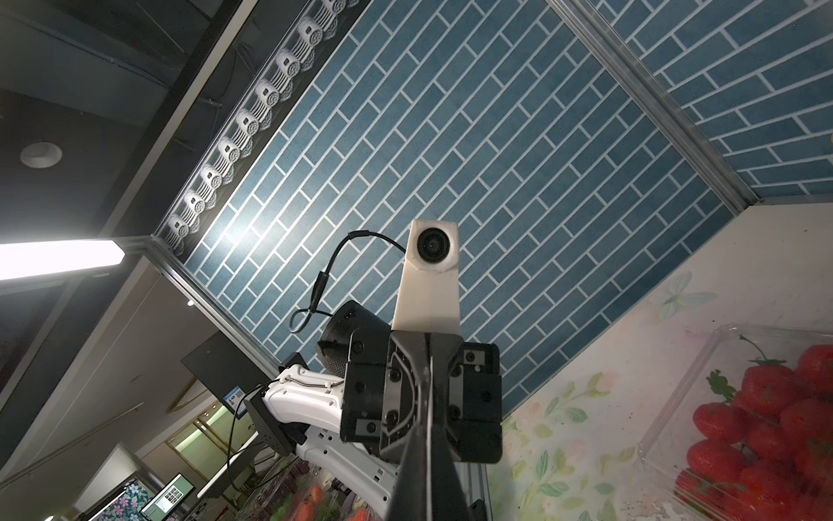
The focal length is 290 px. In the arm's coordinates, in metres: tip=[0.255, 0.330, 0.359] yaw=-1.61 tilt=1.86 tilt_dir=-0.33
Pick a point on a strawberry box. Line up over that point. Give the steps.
Strawberry box: pixel (766, 428)
Spot straight below the gripper: below the picture
Gap right in the picture ≈ 0.167 m
Gap up in the picture ≈ 0.180 m
Picture right, in the arm's axes = (cos(yaw), sin(yaw)) = (cos(-1.61), sin(-1.61)) = (-0.039, -0.999)
Picture up, in the arm's axes = (-sin(yaw), cos(yaw)) = (0.999, -0.039)
Move = gap right * picture right + gap up * picture up = 0.167 * (-0.039, -0.999) + 0.180 * (0.999, -0.039) = (0.173, -0.174) m
Goal = tip + move = (0.255, 0.330) + (0.173, -0.174) = (0.428, 0.156) m
Length of the move = sqrt(0.173^2 + (-0.174)^2) = 0.245 m
Lined up before moving (within 0.02 m)? 0.245 >= 0.02, so no
